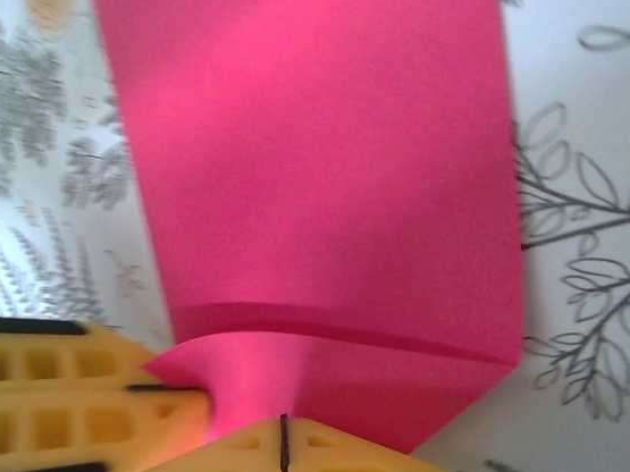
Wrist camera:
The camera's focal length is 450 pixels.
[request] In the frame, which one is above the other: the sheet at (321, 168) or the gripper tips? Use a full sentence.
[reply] In the frame, the sheet at (321, 168) is above the gripper tips.
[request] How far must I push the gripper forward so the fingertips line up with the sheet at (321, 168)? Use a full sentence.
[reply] Measured along the approach axis, the fingertips are short of the sheet at (321, 168) by 1.6 cm.
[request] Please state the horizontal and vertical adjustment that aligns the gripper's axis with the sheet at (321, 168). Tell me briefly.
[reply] Move the gripper 0.7 cm right and 5.3 cm up.
